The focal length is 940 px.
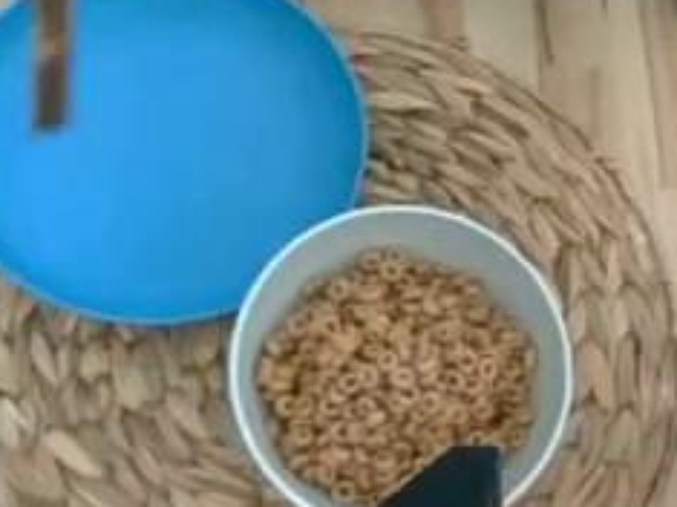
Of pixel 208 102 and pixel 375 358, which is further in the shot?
pixel 208 102

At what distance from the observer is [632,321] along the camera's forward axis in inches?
19.75

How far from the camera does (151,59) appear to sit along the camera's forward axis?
0.530 metres

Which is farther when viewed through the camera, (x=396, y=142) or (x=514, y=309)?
(x=396, y=142)

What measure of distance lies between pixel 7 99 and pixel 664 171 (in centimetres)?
35.6

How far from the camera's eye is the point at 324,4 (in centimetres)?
57.5

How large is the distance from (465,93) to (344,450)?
22.7 cm

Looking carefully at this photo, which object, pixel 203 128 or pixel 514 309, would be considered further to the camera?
pixel 203 128

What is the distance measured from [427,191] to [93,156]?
17.1cm

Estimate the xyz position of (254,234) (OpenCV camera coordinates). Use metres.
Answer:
(-0.040, -0.009, 0.505)

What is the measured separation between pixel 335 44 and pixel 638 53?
196 mm

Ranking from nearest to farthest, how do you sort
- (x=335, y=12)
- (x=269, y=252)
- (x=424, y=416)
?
(x=424, y=416)
(x=269, y=252)
(x=335, y=12)

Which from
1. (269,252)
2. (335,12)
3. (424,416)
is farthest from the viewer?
(335,12)

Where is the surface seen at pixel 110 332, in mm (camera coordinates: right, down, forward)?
(-108, 40, 495)

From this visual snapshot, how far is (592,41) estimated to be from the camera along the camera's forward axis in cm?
57.2

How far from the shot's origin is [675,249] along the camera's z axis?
1.728 ft

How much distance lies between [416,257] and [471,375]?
0.069 meters

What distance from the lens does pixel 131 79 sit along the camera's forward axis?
0.527m

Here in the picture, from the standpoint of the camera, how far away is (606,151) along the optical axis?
1.795ft

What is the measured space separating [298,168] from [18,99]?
0.138m

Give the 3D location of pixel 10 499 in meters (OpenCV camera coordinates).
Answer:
(-0.147, 0.114, 0.468)

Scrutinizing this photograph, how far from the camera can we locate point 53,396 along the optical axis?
485 millimetres

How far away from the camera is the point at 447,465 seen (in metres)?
0.095
